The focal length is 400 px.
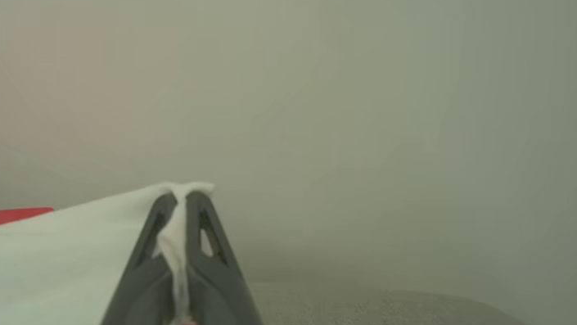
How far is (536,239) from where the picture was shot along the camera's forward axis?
489mm

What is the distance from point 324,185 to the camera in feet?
1.35

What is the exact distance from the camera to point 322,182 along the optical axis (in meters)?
0.41

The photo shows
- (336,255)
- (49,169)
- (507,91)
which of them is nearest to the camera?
(49,169)

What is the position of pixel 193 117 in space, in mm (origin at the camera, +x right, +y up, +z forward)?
(-84, 41, 355)

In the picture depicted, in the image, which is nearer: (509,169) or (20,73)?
(20,73)

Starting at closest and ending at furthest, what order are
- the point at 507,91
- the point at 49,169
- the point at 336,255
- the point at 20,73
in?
1. the point at 20,73
2. the point at 49,169
3. the point at 507,91
4. the point at 336,255

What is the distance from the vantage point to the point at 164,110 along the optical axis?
34.8cm

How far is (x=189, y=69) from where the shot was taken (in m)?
0.34

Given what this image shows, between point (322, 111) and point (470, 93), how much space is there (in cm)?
12.7

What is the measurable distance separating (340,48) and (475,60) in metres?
0.12

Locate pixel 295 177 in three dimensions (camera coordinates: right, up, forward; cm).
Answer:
(0.6, -1.4, 40.2)

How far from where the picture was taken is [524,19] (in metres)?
0.37

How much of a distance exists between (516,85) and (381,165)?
0.416 feet

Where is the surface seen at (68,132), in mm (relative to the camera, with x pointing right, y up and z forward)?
(-198, 30, 338)

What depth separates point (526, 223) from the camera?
18.62 inches

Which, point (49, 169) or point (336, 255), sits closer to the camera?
point (49, 169)

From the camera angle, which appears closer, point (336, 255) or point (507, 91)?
point (507, 91)

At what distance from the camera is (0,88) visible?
0.31 m

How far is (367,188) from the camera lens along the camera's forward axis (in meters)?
0.42

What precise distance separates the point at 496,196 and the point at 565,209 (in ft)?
0.28

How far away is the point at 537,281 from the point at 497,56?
297mm

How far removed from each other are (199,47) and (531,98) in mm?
295
